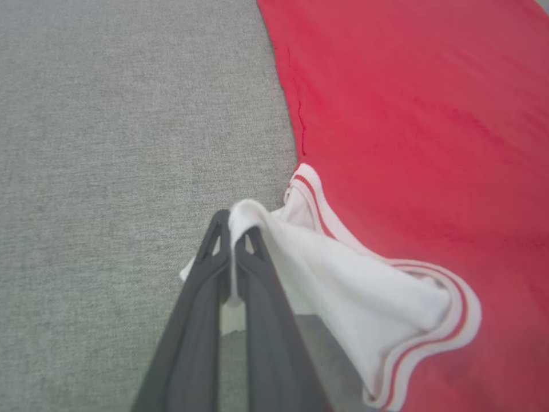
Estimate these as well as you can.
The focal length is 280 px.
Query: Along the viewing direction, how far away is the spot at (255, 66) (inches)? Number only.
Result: 8.2
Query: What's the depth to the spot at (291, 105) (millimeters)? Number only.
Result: 191
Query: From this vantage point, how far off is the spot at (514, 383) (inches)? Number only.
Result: 5.1
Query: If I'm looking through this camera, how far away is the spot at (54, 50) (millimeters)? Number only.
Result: 196
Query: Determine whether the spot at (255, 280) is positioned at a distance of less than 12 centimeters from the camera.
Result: yes
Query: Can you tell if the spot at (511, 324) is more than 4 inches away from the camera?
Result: yes
